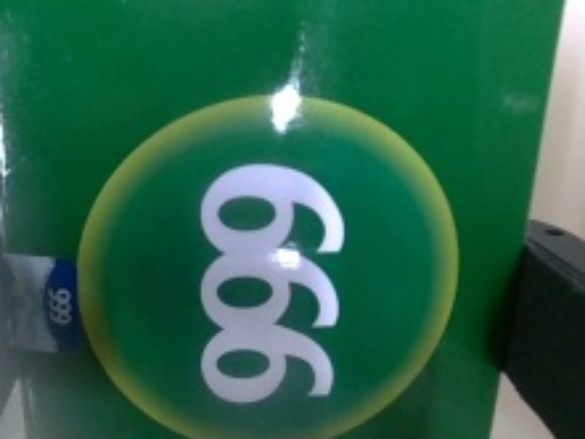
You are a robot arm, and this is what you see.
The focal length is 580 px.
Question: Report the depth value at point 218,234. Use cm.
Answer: Approx. 7.7cm

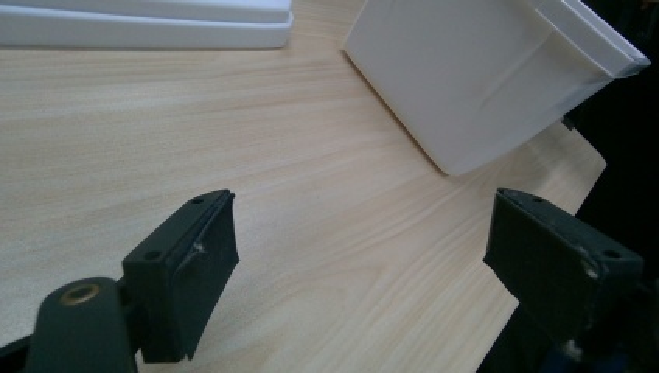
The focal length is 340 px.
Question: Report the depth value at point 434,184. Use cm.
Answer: Approx. 32.2cm

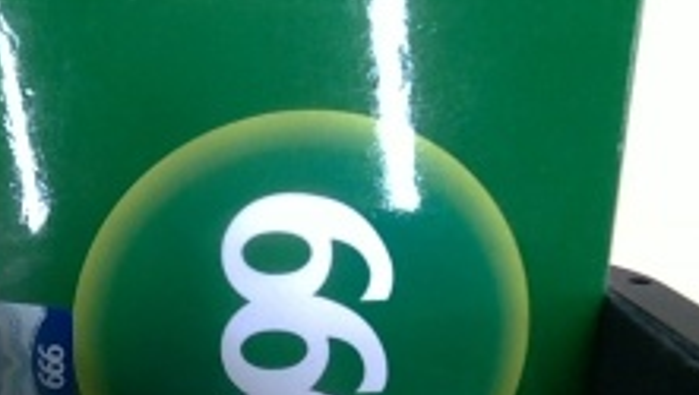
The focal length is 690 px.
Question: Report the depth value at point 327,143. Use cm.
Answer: Approx. 7.7cm

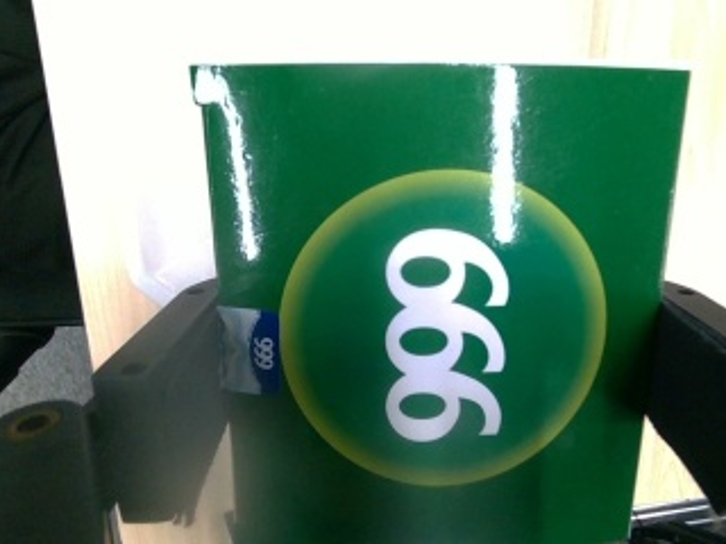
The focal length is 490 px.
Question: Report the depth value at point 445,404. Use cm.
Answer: Approx. 8.1cm

